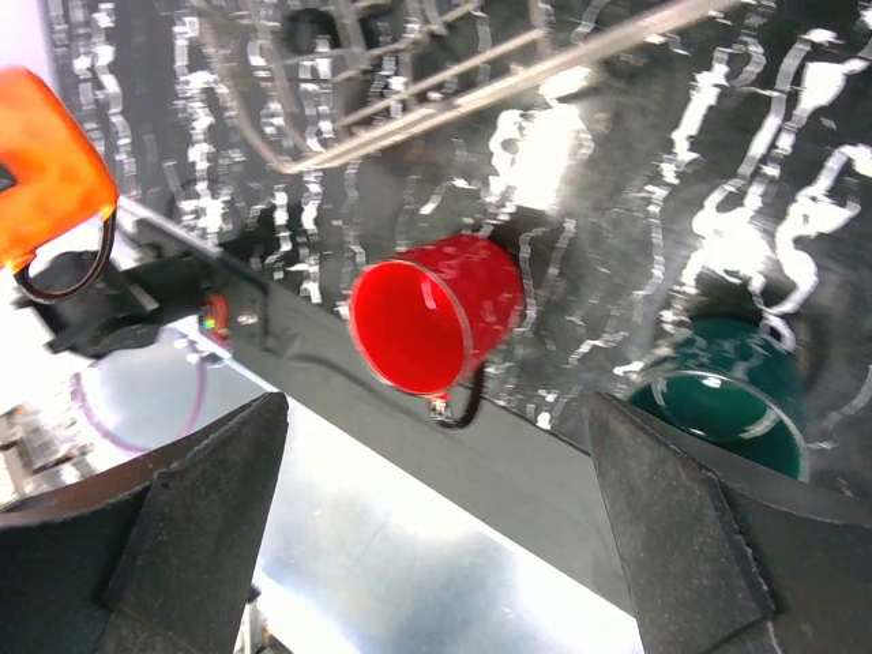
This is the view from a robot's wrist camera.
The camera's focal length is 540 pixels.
Measured left/right from the fingertips, the dark teal cup at (737, 382) sits 13.1 centimetres right.
Right now, the red cup at (438, 305) is 24.7 centimetres from the gripper tips.
Measured along the approach axis, the fingertips are short of the dark teal cup at (737, 382) by 5.0 centimetres.
